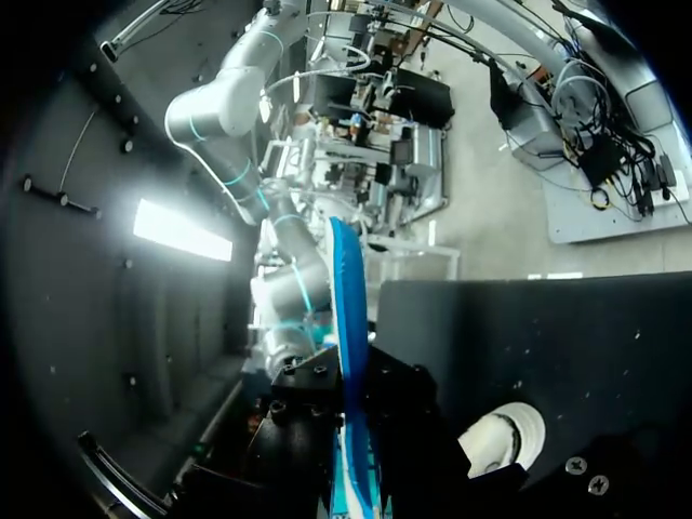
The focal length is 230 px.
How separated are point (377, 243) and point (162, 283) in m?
2.917

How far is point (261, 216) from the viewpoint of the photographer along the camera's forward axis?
56.9 centimetres

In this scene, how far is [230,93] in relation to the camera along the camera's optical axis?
24.8cm

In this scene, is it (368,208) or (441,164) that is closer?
(441,164)

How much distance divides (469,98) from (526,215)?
1160 millimetres

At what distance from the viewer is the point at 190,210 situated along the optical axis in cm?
263.9

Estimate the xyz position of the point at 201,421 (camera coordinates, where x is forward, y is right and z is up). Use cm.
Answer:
(253.8, -253.4, -260.5)

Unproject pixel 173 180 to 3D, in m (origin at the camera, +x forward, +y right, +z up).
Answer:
(2.025, -2.204, 1.061)

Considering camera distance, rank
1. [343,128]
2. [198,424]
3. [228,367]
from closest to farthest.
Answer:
[343,128]
[198,424]
[228,367]

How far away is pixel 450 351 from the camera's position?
31.2 cm

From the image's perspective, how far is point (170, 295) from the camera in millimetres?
2514

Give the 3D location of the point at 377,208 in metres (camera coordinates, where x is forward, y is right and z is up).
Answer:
(3.170, 0.361, 0.823)

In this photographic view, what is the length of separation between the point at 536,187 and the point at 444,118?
4.063 ft

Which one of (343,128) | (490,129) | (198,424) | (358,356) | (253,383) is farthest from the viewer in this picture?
(198,424)

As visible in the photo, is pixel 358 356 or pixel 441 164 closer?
pixel 358 356

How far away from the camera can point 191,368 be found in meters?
3.137

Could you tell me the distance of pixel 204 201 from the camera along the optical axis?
2.976 meters

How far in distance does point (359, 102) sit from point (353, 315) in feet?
7.494

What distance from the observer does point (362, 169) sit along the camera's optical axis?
3.753 metres

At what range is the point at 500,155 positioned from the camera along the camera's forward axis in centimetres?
104.4

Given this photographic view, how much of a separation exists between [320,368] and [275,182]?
0.615 m

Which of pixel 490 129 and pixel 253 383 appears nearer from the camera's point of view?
pixel 490 129

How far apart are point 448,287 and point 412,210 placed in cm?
194.9
